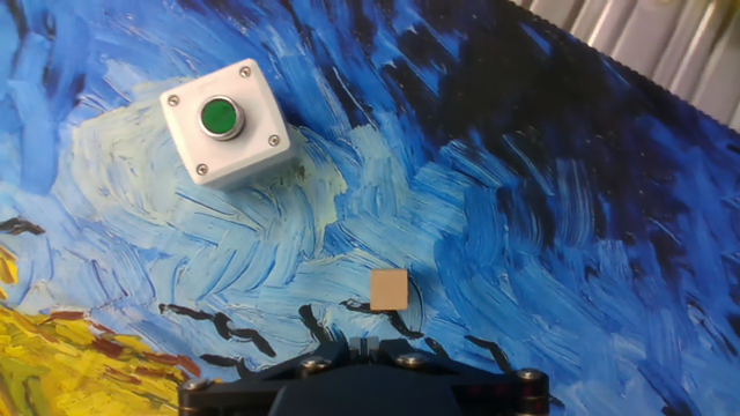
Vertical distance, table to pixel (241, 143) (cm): 7.2
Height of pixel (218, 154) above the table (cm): 7.2
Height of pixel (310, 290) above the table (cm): 0.0
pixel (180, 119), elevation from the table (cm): 7.2
